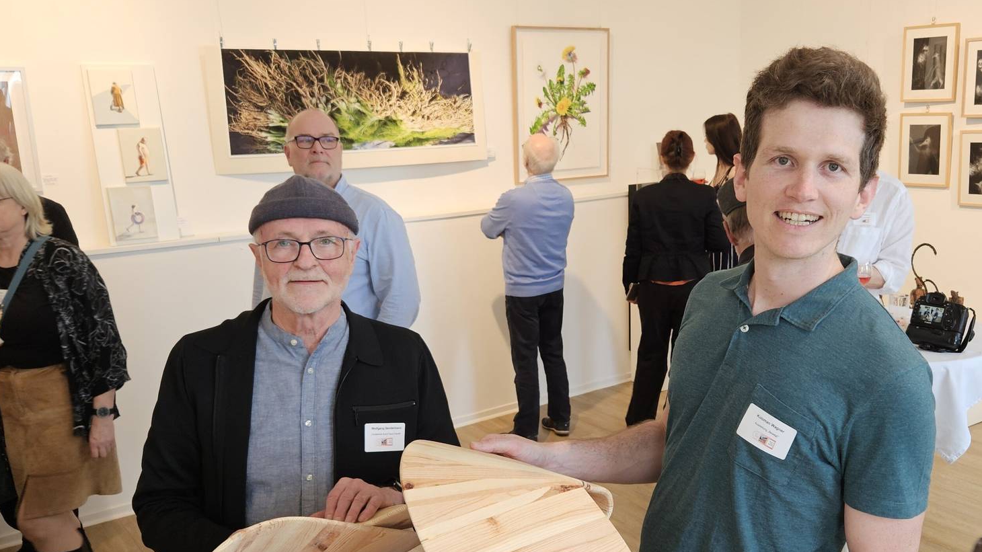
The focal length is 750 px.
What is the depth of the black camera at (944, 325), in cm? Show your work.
Edges: (907, 325), (974, 325)
Actual span ~ 22.9 cm
Span in pixels = 974 - 907 = 67 px
Depth = focal length * actual span / span in pixels = 750 * 22.9 / 67 = 256.3 cm
